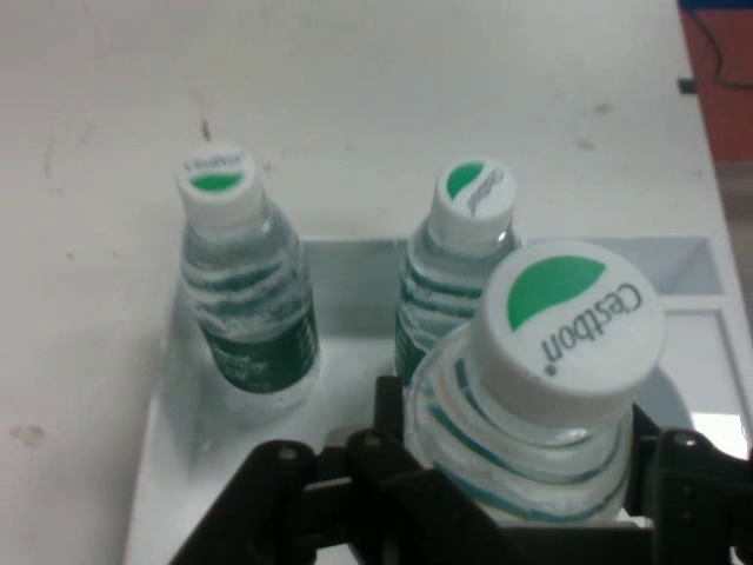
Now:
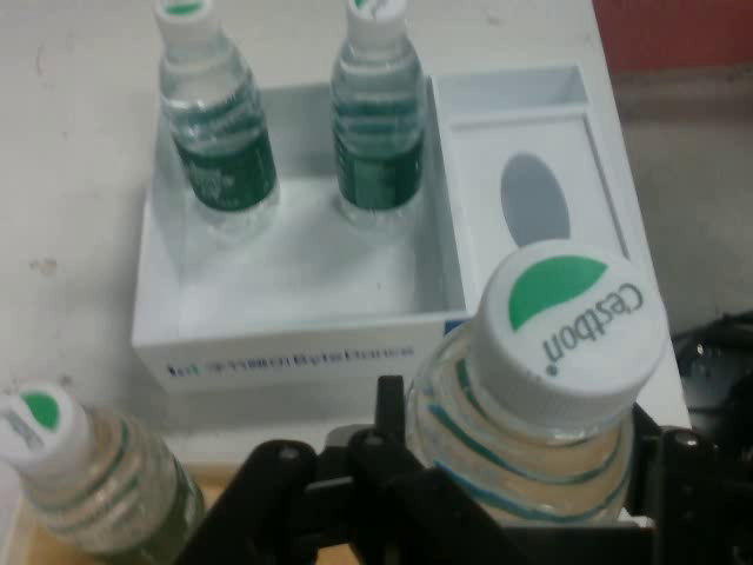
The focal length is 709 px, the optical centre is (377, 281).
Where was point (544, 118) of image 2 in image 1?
[666, 308]
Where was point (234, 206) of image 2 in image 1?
[264, 389]
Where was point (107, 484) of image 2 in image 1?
out of view
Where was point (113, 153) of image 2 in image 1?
[125, 288]
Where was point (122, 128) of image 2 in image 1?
[140, 257]
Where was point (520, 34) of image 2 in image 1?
[617, 165]
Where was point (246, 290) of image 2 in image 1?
hidden
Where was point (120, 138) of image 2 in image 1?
[136, 269]
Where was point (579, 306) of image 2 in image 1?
moved
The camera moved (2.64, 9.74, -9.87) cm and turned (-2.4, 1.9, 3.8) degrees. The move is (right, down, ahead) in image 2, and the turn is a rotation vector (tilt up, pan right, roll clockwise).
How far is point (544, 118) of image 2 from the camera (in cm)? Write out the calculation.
Match in image 1: (666, 308)
Lens distortion: small
Corrected for the turn = (666, 308) rotated by (2.4, -1.9, -3.8) degrees = (639, 260)
Shift in y = 260 - 118 = 142 px
Pixels from centre = 260 - 281 = -21 px
Depth = (focal length × move down - pixels from centre × move ahead) / shift = (709 × 9.74 - (-21) × (-9.87)) / 142 = (6905.66 - 207.27) / 142 = 6698.39 / 142 = 47.2 cm
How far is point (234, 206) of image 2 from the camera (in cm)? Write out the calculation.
Match in image 1: (264, 389)
Lens distortion: small
Corrected for the turn = (264, 389) rotated by (2.4, -1.9, -3.8) degrees = (247, 367)
Shift in y = 367 - 206 = 161 px
Pixels from centre = 367 - 281 = 86 px
Depth = (focal length × move down - pixels from centre × move ahead) / shift = (709 × 9.74 - 86 × (-9.87)) / 161 = (6905.66 - (-848.82)) / 161 = 7754.48 / 161 = 48.2 cm
